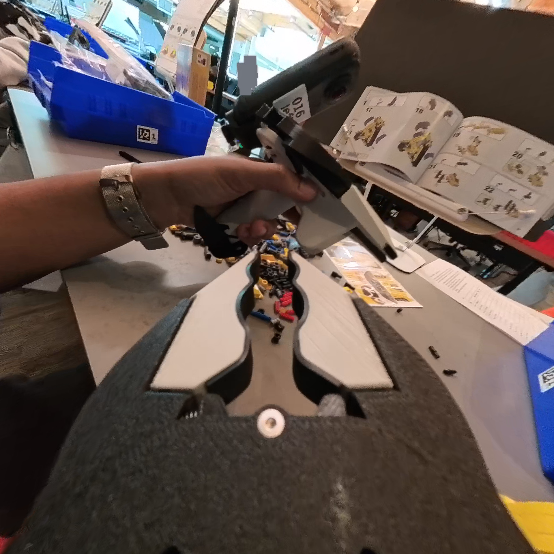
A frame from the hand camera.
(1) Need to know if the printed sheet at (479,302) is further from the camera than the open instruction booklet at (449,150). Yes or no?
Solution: Yes.
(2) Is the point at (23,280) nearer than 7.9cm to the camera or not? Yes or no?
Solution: No.
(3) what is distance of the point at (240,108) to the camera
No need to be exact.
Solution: 20cm.
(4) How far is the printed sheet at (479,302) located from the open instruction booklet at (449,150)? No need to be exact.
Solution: 31cm.
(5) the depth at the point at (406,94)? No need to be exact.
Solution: 41cm.
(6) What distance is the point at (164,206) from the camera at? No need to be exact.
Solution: 20cm.
